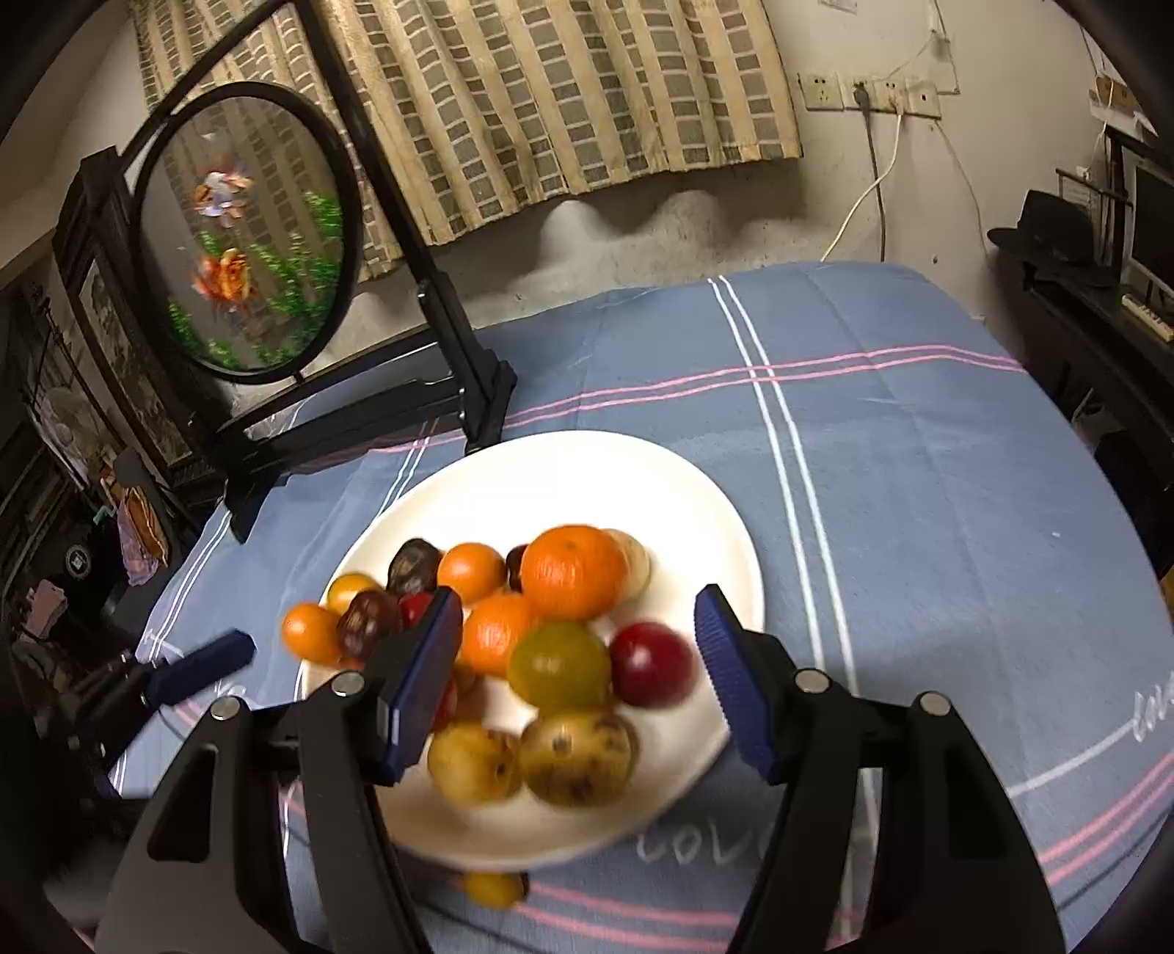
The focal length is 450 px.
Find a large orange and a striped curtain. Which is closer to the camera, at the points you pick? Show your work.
Large orange: at (572, 573), depth ≈ 17.2 cm
Striped curtain: at (550, 111), depth ≈ 59.8 cm
Comparison: 17.2 < 59.8
Closer: large orange
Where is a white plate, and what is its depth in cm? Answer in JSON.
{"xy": [587, 470], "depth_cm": 27.8}
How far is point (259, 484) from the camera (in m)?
0.46
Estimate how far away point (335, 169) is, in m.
0.24
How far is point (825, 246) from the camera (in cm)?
76.5
